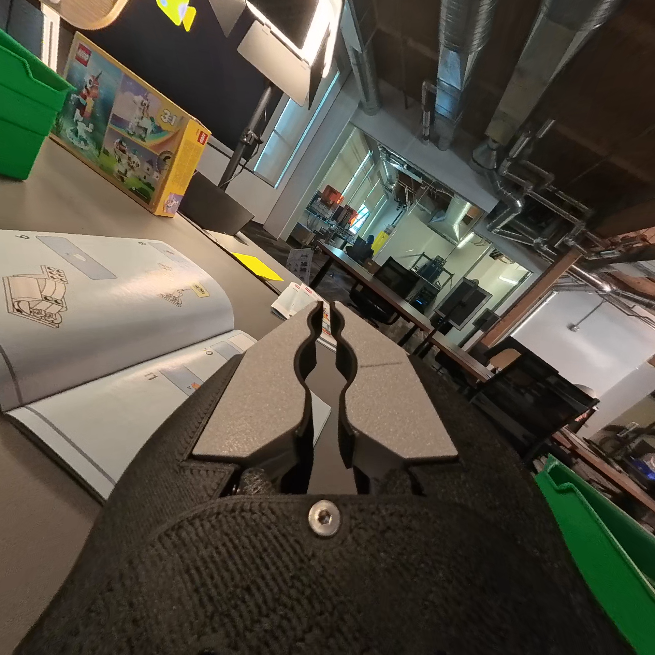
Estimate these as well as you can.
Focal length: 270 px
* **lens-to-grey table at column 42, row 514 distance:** 4 inches
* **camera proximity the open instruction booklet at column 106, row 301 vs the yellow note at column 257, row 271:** the open instruction booklet
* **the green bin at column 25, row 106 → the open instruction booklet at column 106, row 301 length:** 9 inches
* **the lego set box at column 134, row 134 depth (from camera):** 15 inches
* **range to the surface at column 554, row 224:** 168 inches
